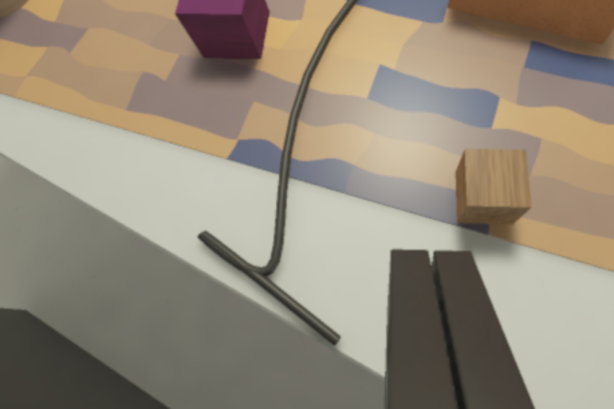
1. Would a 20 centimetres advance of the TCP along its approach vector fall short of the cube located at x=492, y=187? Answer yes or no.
no
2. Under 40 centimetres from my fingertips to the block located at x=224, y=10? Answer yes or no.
yes
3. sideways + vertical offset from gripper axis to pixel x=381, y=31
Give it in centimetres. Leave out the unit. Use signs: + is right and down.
(-0.9, -2.9)
